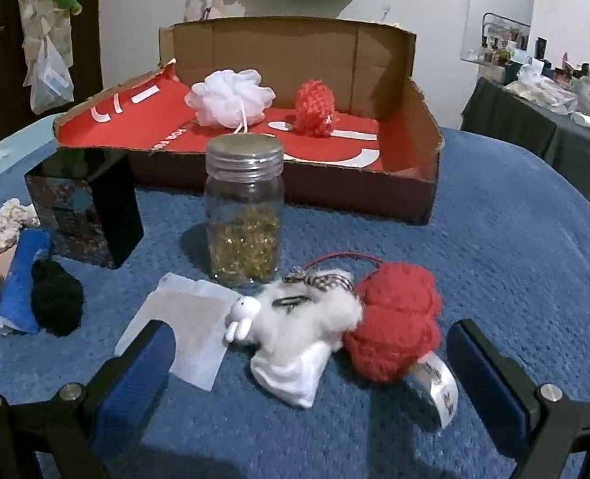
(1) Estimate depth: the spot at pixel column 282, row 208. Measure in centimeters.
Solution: 17.8 cm
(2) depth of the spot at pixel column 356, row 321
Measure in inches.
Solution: 5.2 in
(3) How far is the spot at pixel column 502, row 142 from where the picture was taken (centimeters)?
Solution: 43.7 cm
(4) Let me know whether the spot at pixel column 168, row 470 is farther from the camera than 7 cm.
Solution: yes
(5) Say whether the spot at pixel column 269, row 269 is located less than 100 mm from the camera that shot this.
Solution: no
